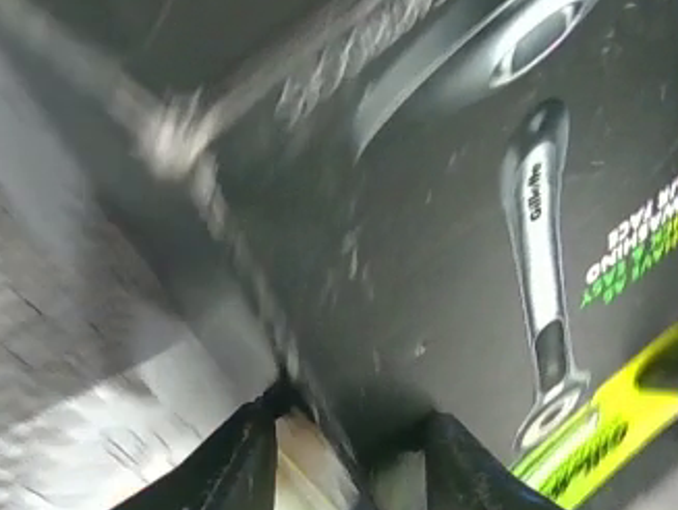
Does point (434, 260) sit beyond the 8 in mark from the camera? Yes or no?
no
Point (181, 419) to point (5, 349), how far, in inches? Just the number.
1.9
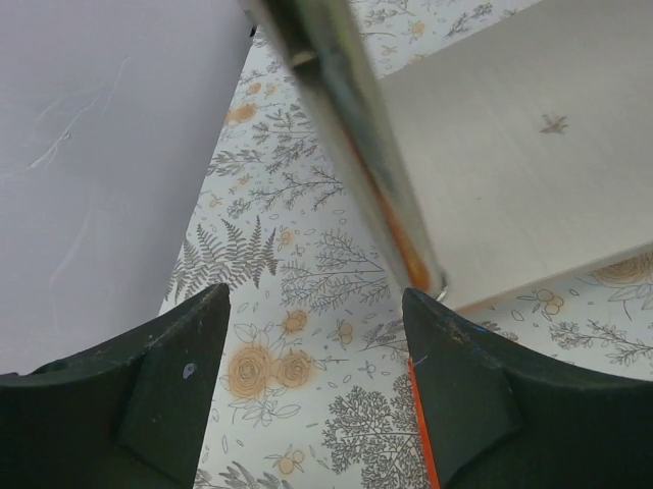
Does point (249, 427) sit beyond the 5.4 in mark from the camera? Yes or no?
yes
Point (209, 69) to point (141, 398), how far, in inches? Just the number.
20.2
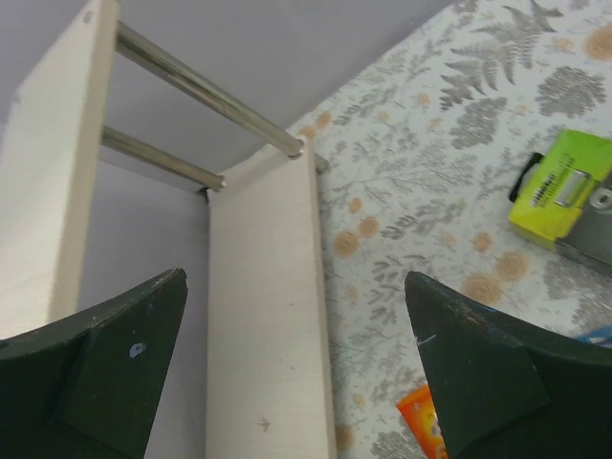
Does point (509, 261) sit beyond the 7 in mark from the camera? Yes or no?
yes
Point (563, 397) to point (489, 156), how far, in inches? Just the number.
16.5
